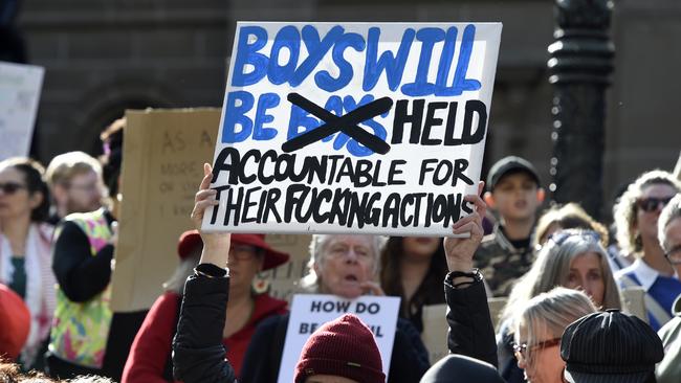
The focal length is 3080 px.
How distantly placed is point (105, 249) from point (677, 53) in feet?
47.0

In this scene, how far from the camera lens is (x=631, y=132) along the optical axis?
25.8 metres

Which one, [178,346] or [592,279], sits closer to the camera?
[178,346]

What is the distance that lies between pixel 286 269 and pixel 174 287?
200 centimetres

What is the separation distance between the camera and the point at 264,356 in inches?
381

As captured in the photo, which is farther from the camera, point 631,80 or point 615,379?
point 631,80

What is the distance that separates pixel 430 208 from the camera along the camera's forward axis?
26.1 feet

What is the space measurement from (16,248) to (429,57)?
235 inches

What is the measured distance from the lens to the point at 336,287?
410 inches

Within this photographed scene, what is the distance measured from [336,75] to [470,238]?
0.77 metres

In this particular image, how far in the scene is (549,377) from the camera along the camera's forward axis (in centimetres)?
806

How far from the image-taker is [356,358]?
7.38 meters

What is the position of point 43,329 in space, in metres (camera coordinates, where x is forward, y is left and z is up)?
(13.70, 1.32, -0.61)

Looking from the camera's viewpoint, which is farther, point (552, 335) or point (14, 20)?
point (14, 20)

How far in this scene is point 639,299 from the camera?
1036 centimetres

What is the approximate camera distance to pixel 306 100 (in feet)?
27.5

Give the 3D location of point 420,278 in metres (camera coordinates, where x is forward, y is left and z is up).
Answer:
(11.92, -0.31, -0.34)

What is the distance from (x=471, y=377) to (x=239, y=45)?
2.60 metres

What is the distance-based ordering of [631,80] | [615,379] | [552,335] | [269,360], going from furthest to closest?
[631,80] → [269,360] → [552,335] → [615,379]

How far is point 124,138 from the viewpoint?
12.0 m

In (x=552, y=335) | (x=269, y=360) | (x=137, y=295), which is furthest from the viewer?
(x=137, y=295)

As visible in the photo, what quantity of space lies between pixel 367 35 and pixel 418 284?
3.60m

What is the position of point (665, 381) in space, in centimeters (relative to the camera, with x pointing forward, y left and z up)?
(833, -88, -51)
